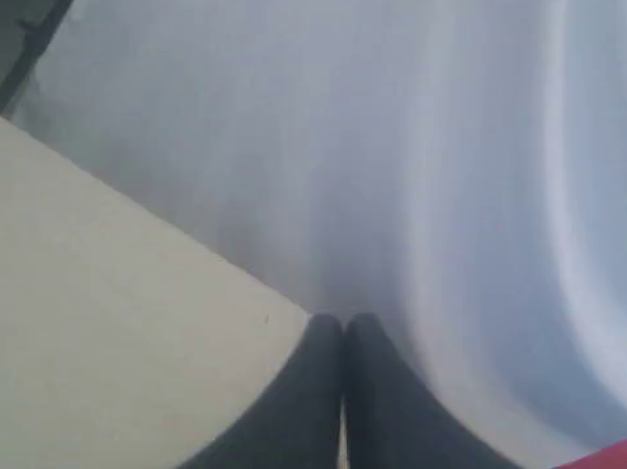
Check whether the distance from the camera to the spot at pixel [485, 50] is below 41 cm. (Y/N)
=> N
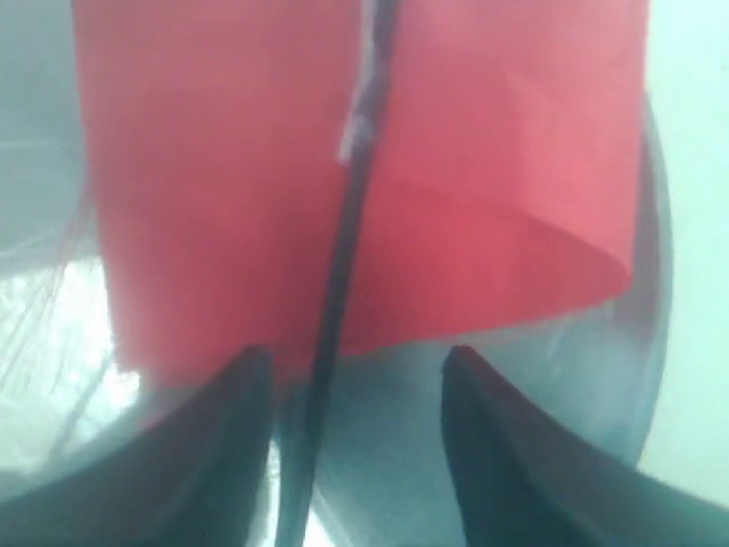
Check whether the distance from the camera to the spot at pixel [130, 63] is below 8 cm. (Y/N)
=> N
